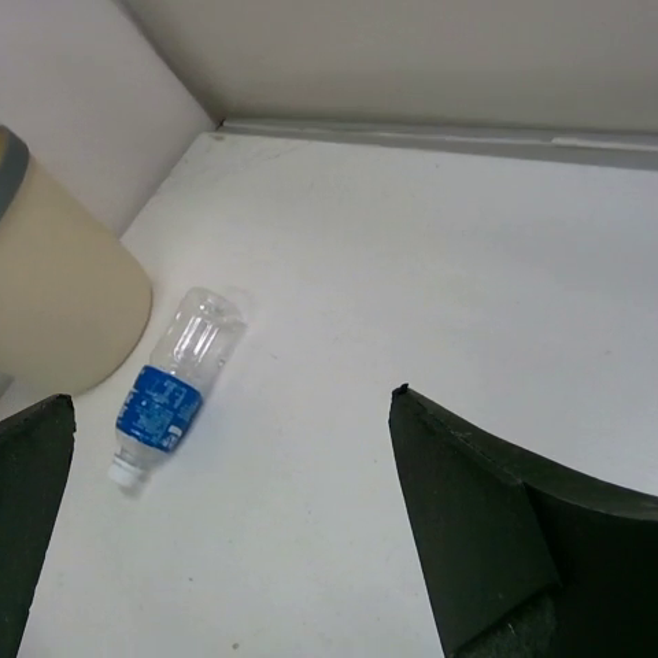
Could a small rightward step, from the camera's view, help line the gripper up with the blue-labelled bottle at column 167, row 396? -> no
Where, right or left, would the blue-labelled bottle at column 167, row 396 be in a left-right mirrored copy of the picture? -> right
